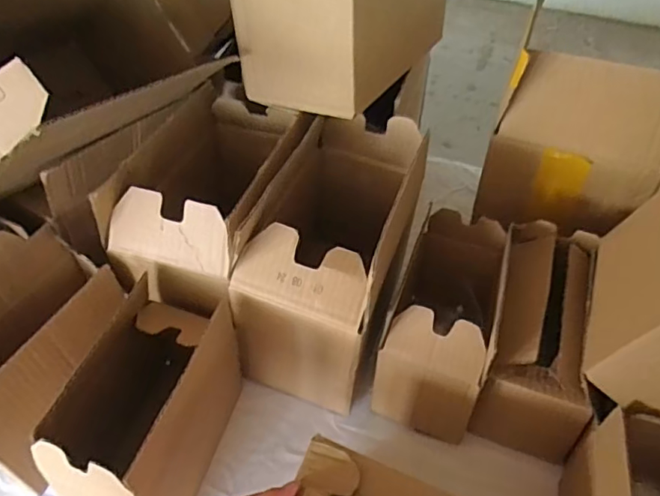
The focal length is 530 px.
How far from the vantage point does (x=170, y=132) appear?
0.566 m

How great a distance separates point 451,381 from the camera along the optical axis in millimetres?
477

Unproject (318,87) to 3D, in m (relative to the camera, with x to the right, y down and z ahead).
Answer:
(-0.012, -0.163, 0.538)

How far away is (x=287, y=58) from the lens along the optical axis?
0.530m

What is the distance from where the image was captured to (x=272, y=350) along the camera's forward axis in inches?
20.74

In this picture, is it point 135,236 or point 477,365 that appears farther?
point 135,236

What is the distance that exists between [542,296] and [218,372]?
0.317m

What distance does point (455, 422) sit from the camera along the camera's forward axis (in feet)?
1.700

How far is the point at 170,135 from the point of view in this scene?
0.566 metres

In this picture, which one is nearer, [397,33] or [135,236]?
[135,236]

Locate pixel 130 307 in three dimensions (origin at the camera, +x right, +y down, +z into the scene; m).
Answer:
(-0.180, 0.054, 0.479)

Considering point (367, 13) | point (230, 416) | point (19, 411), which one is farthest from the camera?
point (230, 416)

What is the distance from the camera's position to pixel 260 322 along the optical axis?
0.507m

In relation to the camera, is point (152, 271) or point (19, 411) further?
point (152, 271)

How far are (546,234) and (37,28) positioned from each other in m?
0.582

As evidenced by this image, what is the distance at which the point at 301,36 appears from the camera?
19.91 inches

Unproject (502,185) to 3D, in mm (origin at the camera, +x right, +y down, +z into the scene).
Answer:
(206, -74, 632)

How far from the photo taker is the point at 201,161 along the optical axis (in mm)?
658

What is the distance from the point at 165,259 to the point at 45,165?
0.142 metres

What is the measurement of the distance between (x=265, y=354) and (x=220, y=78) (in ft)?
1.149

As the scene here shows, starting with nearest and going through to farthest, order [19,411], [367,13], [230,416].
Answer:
[19,411] → [367,13] → [230,416]

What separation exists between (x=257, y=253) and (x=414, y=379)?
0.188 m

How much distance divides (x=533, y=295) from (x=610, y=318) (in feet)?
0.296
